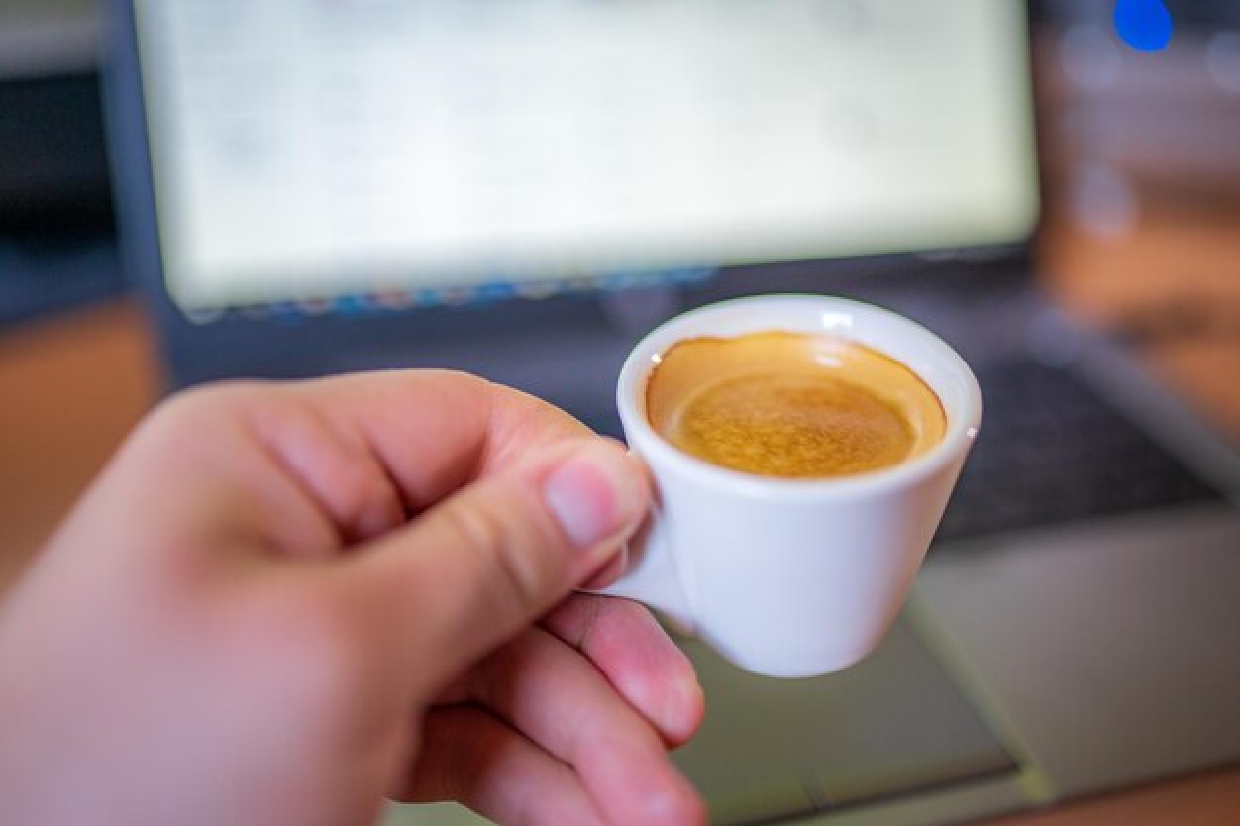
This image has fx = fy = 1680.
> Is the espresso coffee located at (793, 407) nearer to the point the photo was taken from than the white ceramic cup located at (793, 529)?
A) Yes
B) No
B) No
> From where this photo was taken, how far away is the cup rim located at (779, 484)?
A) 27.3cm
B) 15.1cm
A) 27.3cm
> The spot at pixel (650, 135) vs the spot at pixel (1094, 680), which is nearer the lens?
A) the spot at pixel (1094, 680)
B) the spot at pixel (650, 135)
A) the spot at pixel (1094, 680)
> So how far away from us is the spot at pixel (628, 82) in this picture?
A) 16.8cm
B) 10.0cm
C) 46.6cm
D) 27.9cm
C) 46.6cm
> How far from the camera would you say the spot at pixel (383, 658) is?
A) 26.8cm
B) 56.4cm
C) 12.8cm
A) 26.8cm
